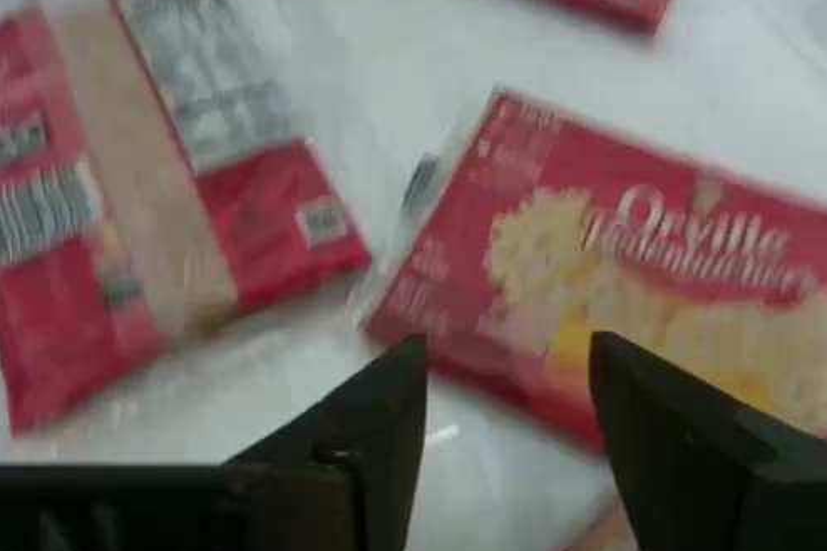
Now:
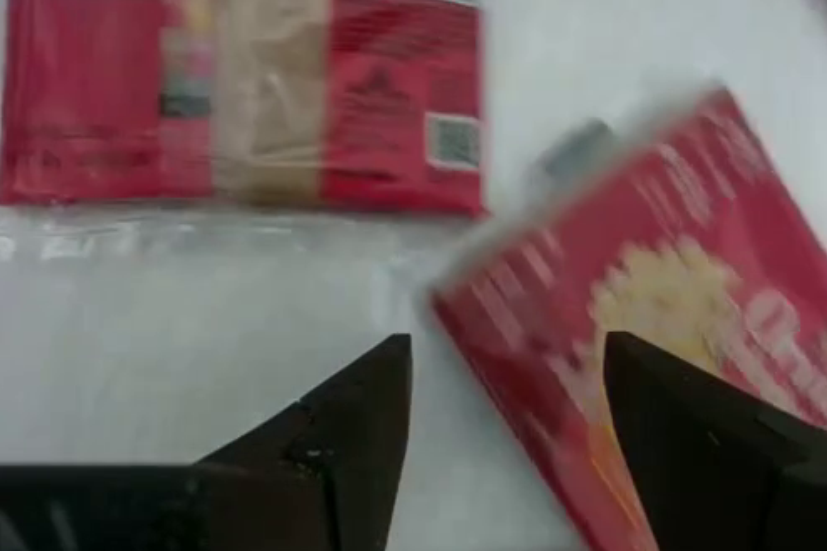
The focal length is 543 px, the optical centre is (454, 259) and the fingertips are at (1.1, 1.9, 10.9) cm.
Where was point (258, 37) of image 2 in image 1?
[156, 231]
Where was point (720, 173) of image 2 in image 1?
[532, 139]
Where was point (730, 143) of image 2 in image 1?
[527, 117]
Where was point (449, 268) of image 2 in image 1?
[373, 307]
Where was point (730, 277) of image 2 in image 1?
[588, 197]
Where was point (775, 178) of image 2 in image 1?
[578, 120]
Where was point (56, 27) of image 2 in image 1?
[19, 298]
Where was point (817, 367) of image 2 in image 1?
[700, 220]
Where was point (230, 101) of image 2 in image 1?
[151, 276]
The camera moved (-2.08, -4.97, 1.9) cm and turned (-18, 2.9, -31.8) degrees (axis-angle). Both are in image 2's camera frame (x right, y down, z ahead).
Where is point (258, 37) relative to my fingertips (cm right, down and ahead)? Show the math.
Match in image 1: (156, 231)
Lens distortion: small
Without the rotation = (156, 231) rotated by (18, -2.9, 31.8) degrees = (201, -136)
Shift in y = -136 - 37 = -173 px
Pixels from centre = -136 - 259 = -395 px
Depth = (focal length * move down - pixels from centre * move ahead) / shift = (543 * (-4.97) - (-395) * 1.9) / (-173) = (-2698.71 - (-750.5)) / (-173) = -1948.21 / (-173) = 11.3 cm
Right of the camera = (x - centre x) * depth / focal length = (258 - 454) * 11.3 / 543 = -4.1 cm
Down from the camera = (y - centre y) * depth / focal length = (37 - 259) * 11.3 / 543 = -4.6 cm
From the fingertips = (right, down, depth) - fingertips = (-4.1, -4.6, 11.3) - (1.1, 1.9, 10.9) = (-5.2, -6.5, 0.4) cm
Between the fingers? no
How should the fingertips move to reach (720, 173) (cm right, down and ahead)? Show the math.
Match in image 1: (532, 139)
Lens distortion: small
Without the rotation = (532, 139) rotated by (18, -2.9, 31.8) degrees = (619, 13)
Shift in y = 13 - 173 = -160 px
Pixels from centre = 13 - 259 = -246 px
Depth = (focal length * move down - pixels from centre * move ahead) / shift = (543 * (-4.97) - (-246) * 1.9) / (-160) = (-2698.71 - (-467.4)) / (-160) = -2231.31 / (-160) = 13.9 cm
Right of the camera = (x - centre x) * depth / focal length = (720 - 454) * 13.9 / 543 = 6.8 cm
Down from the camera = (y - centre y) * depth / focal length = (173 - 259) * 13.9 / 543 = -2.2 cm
From the fingertips = (right, down, depth) - fingertips = (6.8, -2.2, 13.9) - (1.1, 1.9, 10.9) = (5.7, -4.1, 3.0) cm
Between the fingers? no
